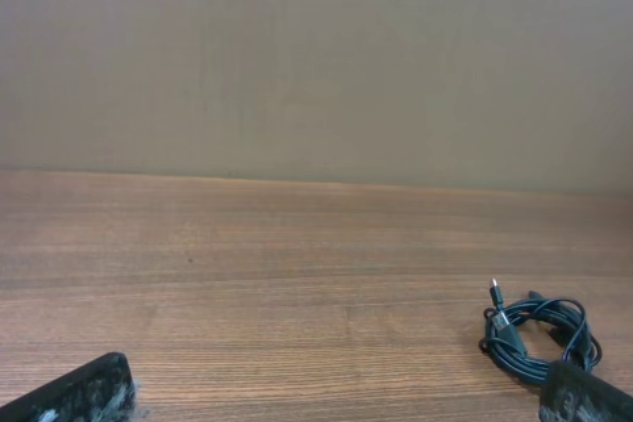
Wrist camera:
Operator: The small plug @ (507, 331) is on the left or the right of the end effector?
Robot: right
Operator: How far in front of the tool tip does the small plug @ (507, 331) sit along the tool axis, ignoring sideways offset? [m]
Robot: 0.204 meters
